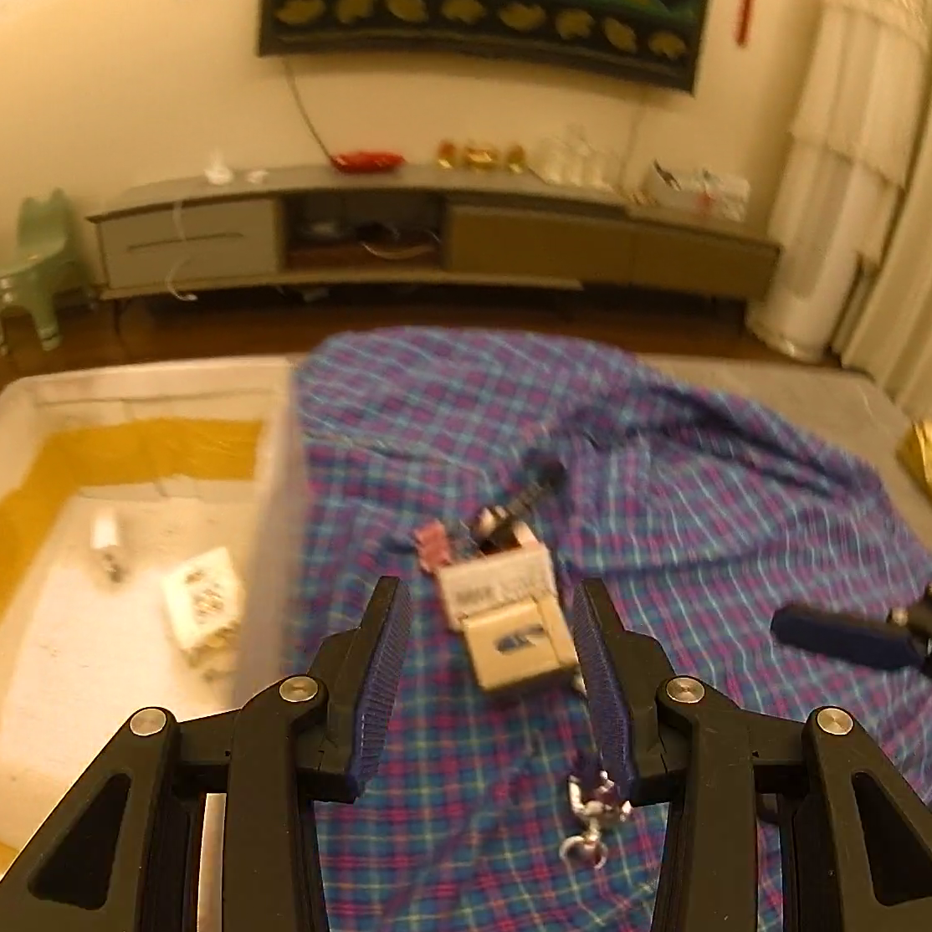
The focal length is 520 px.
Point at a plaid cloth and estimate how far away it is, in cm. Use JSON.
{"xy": [704, 506], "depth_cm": 40.9}
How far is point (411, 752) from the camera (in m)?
0.24
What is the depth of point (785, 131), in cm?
151.1
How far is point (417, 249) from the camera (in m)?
1.47
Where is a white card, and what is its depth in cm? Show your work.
Position in the image: (498, 576)
Endpoints: (443, 601), (552, 568)
Size in the image = √((552 - 443)² + (601 - 568)²) = 114 px
Actual size ≈ 6.9 cm
Distance = focal length × actual size / size in the image = 520 × 6.9 / 114 = 31.5 cm
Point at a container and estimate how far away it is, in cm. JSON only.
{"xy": [87, 642], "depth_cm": 25.1}
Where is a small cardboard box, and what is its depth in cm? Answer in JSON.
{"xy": [514, 642], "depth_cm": 25.1}
